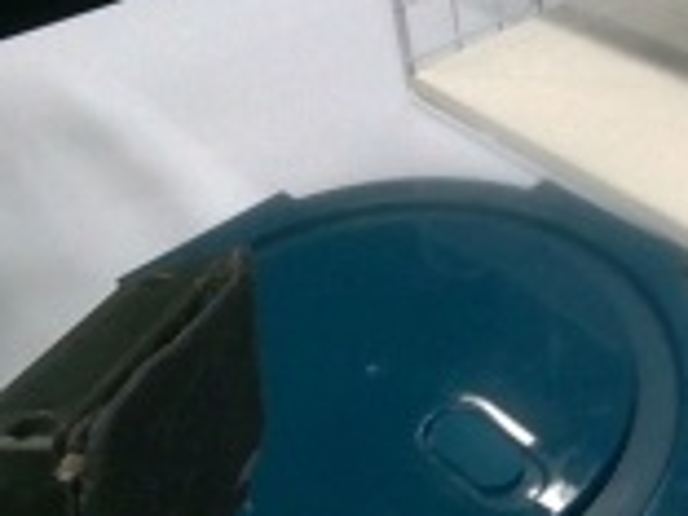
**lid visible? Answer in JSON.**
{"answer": true}

